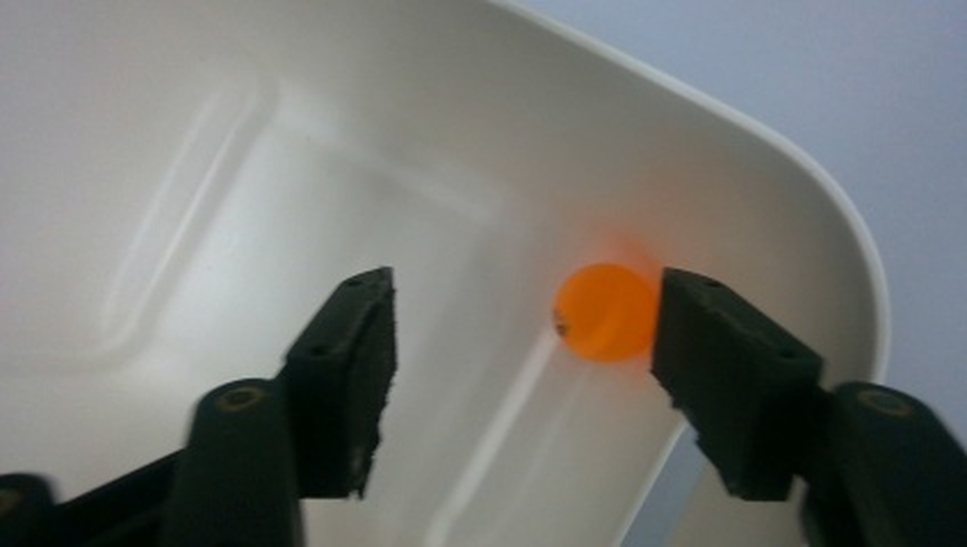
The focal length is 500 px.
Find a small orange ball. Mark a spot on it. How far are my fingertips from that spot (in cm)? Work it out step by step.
Where the fingertips would meet: at (525, 306), depth ≈ 11.4 cm
Small orange ball: at (605, 311), depth ≈ 20.3 cm
Forward = object depth − fingertip depth = 20.3 − 11.4 = 8.9 cm
Right of the fingertips ≈ 4.0 cm
Down from the fingertips ≈ 0.8 cm
Straight-line distance = √(forward² + right² + down²) = √(8.9² + 4.0² + 0.8²) = 9.8 cm
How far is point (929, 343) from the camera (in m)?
0.220
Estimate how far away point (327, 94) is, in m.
0.242
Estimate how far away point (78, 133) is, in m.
0.206
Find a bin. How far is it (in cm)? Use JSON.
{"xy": [283, 172], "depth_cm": 24.7}
